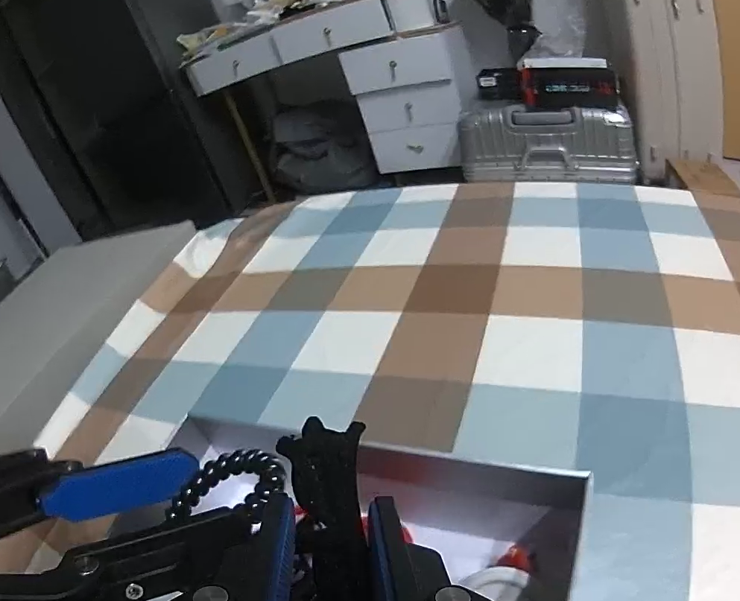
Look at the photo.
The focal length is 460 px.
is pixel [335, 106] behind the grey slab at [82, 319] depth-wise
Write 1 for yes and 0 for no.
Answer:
1
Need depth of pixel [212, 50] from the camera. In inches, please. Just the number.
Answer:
56.6
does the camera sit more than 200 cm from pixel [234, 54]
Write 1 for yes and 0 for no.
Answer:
0
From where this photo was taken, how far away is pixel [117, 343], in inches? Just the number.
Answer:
15.6
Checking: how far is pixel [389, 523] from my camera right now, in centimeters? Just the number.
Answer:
9.6
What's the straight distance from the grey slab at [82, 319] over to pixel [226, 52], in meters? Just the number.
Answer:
1.387
